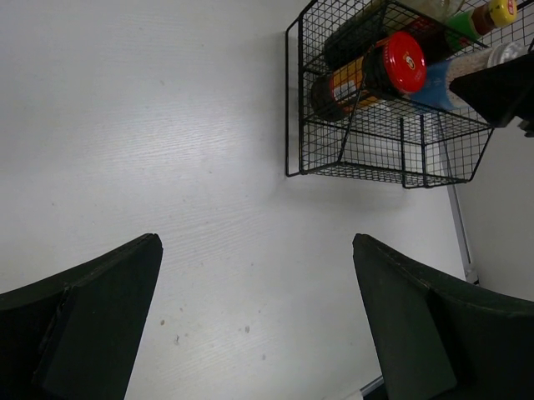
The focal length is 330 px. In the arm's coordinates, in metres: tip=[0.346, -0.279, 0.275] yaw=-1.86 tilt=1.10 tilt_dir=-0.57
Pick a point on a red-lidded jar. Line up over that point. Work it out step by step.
Red-lidded jar: pixel (394, 67)
Going straight down, the gripper lands at: (159, 246)
Offset right in the image: about 0.198 m
Offset up in the image: about 0.183 m
Image right, in the arm's axes = (cos(yaw), sin(yaw)) = (cos(-1.86), sin(-1.86)) = (-0.285, -0.958)
Image up, in the arm's axes = (-sin(yaw), cos(yaw)) = (0.958, -0.285)
Move = offset right * image right + offset up * image up = 0.198 * (-0.285, -0.958) + 0.183 * (0.958, -0.285) = (0.119, -0.242) m
New position = tip + move = (0.346, -0.279) + (0.119, -0.242) = (0.465, -0.521) m
Distance to move = sqrt(0.119^2 + (-0.242)^2) = 0.270 m
Lined up before moving (within 0.02 m)? 0.270 >= 0.02, so no
